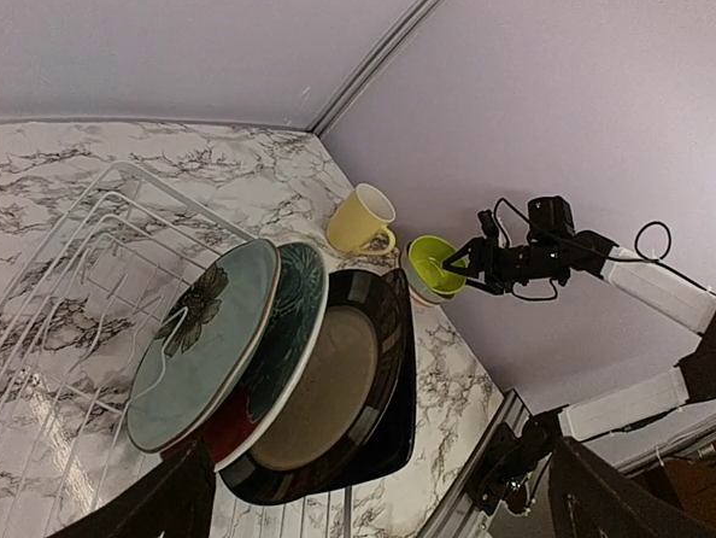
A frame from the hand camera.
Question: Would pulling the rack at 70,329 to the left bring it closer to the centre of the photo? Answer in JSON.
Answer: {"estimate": "no"}

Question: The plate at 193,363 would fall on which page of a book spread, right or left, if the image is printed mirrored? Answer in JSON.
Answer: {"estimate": "right"}

